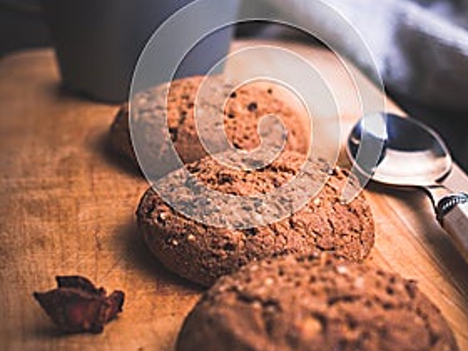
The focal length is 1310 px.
(1) Need the closer of the spoon bowl seen at column 398, row 151 and the dried flower petal seen at column 79, row 305 to the camera. Tell me briefly.
Solution: The dried flower petal is the nearer one.
(2) Based on this photo, what's the distance between the dried flower petal seen at column 79, row 305 and the spoon bowl seen at column 398, row 151? Measure in centimetres. Tell me briefly.
Solution: About 13.3 centimetres.
(3) How long is the dried flower petal seen at column 79, row 305 at its longest point? Measure in centimetres. Tell me briefly.
Solution: It's about 2.1 centimetres long.
